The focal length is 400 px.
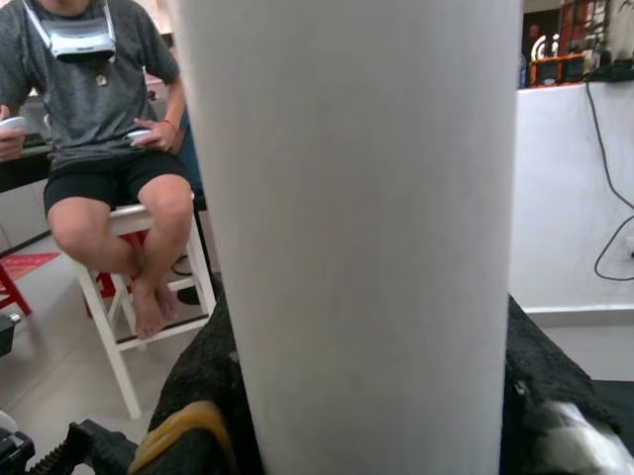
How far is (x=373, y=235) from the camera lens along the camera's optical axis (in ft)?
0.17

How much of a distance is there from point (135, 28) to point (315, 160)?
132.6 centimetres

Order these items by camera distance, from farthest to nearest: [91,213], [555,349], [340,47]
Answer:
[91,213] > [555,349] > [340,47]

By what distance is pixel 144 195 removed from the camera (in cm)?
114.9

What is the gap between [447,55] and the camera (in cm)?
4.7

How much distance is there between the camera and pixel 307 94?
4.8cm

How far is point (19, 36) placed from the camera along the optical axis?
1027 millimetres

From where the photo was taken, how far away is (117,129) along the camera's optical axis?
119.7 centimetres

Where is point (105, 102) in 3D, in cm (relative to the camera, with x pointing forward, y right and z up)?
(115.9, -59.8, 36.0)

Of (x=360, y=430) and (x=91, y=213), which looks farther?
(x=91, y=213)

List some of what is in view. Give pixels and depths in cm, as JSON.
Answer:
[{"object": "seated person", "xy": [110, 148], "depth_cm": 119.4}]

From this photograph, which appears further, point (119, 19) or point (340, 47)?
point (119, 19)

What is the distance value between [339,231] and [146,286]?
1311 millimetres

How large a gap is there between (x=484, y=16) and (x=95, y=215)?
3.894 ft

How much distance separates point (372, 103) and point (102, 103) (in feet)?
4.30

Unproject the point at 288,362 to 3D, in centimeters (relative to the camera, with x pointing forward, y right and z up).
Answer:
(6.0, -0.4, -2.0)

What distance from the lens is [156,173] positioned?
3.889 feet

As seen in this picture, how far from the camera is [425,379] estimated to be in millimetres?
58
